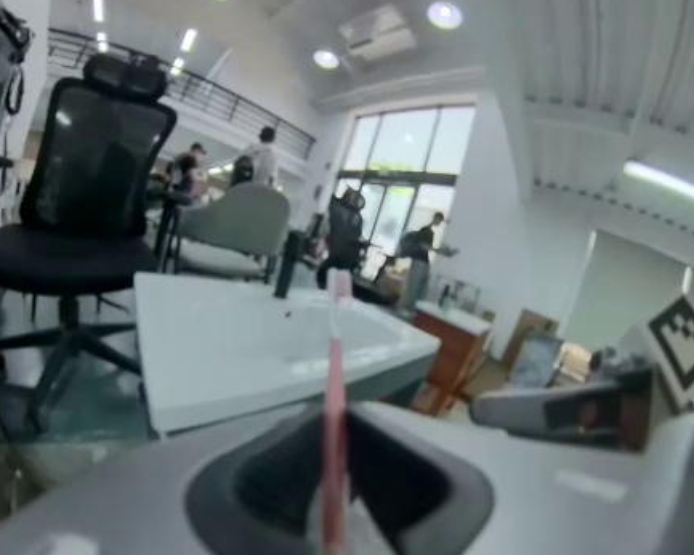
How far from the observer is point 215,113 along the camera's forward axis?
15.396ft

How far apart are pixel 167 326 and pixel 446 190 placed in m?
5.229

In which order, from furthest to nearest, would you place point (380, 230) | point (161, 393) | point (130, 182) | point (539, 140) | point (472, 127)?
1. point (380, 230)
2. point (472, 127)
3. point (539, 140)
4. point (130, 182)
5. point (161, 393)

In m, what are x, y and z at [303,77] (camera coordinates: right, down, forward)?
(-1.153, -5.730, 5.776)

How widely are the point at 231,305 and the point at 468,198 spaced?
4.524 m

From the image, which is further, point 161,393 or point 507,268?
point 507,268

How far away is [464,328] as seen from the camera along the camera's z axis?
4.235 feet

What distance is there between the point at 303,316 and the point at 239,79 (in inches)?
274.42

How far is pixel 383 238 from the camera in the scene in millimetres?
5409

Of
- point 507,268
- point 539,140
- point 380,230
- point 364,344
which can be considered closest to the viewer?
point 364,344

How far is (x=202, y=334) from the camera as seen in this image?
0.331 meters

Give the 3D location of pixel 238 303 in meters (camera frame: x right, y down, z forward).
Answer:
(-0.242, 0.058, 0.505)

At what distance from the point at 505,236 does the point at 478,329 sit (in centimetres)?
305.8

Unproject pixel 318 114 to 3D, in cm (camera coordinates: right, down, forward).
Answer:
(-81.3, -492.6, 653.5)

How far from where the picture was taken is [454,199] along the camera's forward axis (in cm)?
418.6

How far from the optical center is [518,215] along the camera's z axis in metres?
3.471

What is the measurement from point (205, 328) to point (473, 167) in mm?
4902

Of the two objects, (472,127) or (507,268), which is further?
(472,127)

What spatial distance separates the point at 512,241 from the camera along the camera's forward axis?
3514 mm

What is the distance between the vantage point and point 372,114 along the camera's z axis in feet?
19.621

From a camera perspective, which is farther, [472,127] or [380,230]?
[380,230]

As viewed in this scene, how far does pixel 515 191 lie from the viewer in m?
3.512

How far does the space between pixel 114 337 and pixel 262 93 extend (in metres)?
6.860
